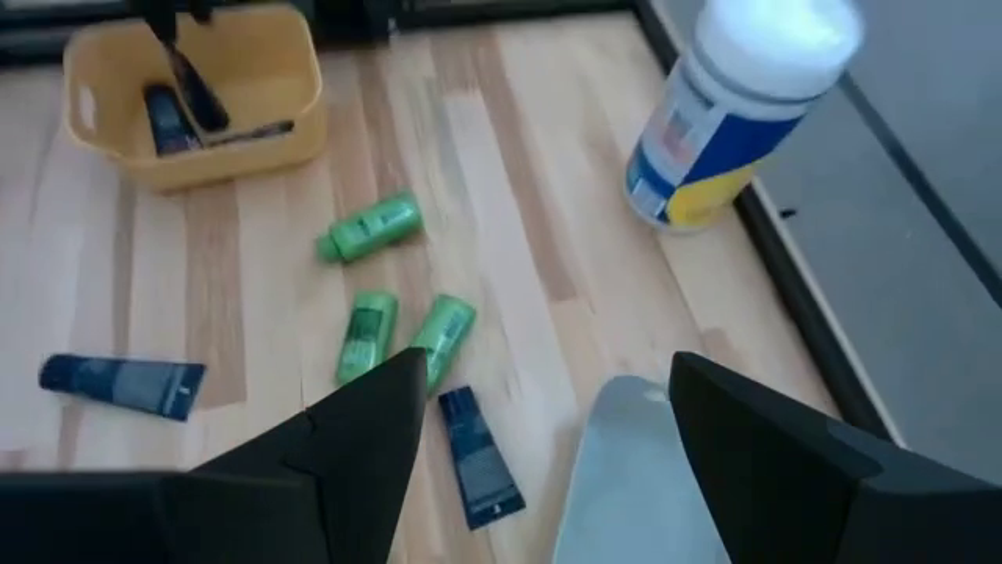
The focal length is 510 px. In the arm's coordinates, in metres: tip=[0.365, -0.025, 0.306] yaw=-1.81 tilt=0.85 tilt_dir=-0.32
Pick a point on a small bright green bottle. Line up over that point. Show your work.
Small bright green bottle: pixel (450, 318)
Going straight down, the gripper lands at: (480, 507)
Gap right in the image ~ -0.030 m
Gap up in the image ~ 0.144 m
Image right, in the arm's axes = (cos(yaw), sin(yaw)) = (cos(-1.81), sin(-1.81)) = (-0.237, -0.972)
Image up, in the arm's axes = (-sin(yaw), cos(yaw)) = (0.972, -0.237)
Move = gap right * image right + gap up * image up = -0.030 * (-0.237, -0.972) + 0.144 * (0.972, -0.237) = (0.147, -0.005) m
Target = tip + move = (0.365, -0.025) + (0.147, -0.005) = (0.512, -0.030) m
Distance to move = sqrt(0.147**2 + (-0.005)**2) = 0.147 m
Lined up before the move (within 0.02 m)? 0.147 >= 0.02, so no
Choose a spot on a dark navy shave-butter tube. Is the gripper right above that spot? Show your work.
Dark navy shave-butter tube: pixel (151, 386)
Going straight down, the gripper lands at: (480, 507)
Gap right in the image ~ -0.259 m
Gap up in the image ~ 0.082 m
Image right, in the arm's axes = (cos(yaw), sin(yaw)) = (cos(-1.81), sin(-1.81)) = (-0.237, -0.972)
Image up, in the arm's axes = (-sin(yaw), cos(yaw)) = (0.972, -0.237)
Move = gap right * image right + gap up * image up = -0.259 * (-0.237, -0.972) + 0.082 * (0.972, -0.237) = (0.141, 0.232) m
Target = tip + move = (0.365, -0.025) + (0.141, 0.232) = (0.506, 0.207) m
Distance to move = sqrt(0.141**2 + 0.232**2) = 0.271 m
Lined up (within 0.02 m)? 0.271 >= 0.02, so no
